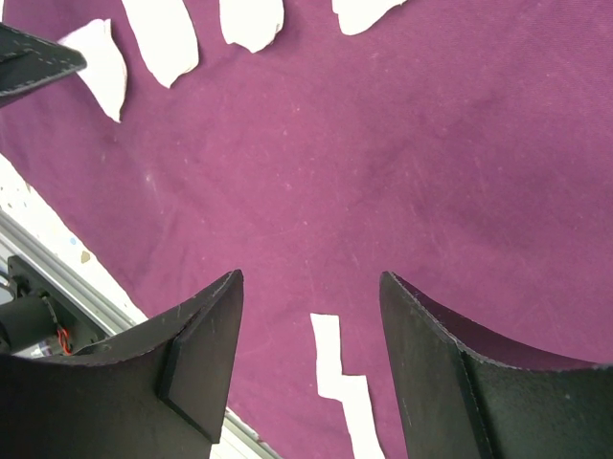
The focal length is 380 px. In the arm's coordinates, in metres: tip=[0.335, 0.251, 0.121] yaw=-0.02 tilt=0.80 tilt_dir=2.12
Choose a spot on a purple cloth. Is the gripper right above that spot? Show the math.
Purple cloth: at (431, 147)
Spot straight below the gripper: (393, 230)
Gap right in the image ≈ 0.021 m
Gap up in the image ≈ 0.051 m
Image right, in the arm's axes = (cos(yaw), sin(yaw)) = (cos(-0.02), sin(-0.02)) = (1.000, -0.020)
Image up, in the arm's axes = (-sin(yaw), cos(yaw)) = (0.020, 1.000)
Move = gap right · image right + gap up · image up = 0.021 · (1.000, -0.020) + 0.051 · (0.020, 1.000) = (0.022, 0.051) m
Goal = tip + move = (0.335, 0.251) + (0.022, 0.051) = (0.357, 0.302) m
Length of the move = √(0.022² + 0.051²) = 0.056 m
Lined up (within 0.02 m)? 0.056 ≥ 0.02, so no
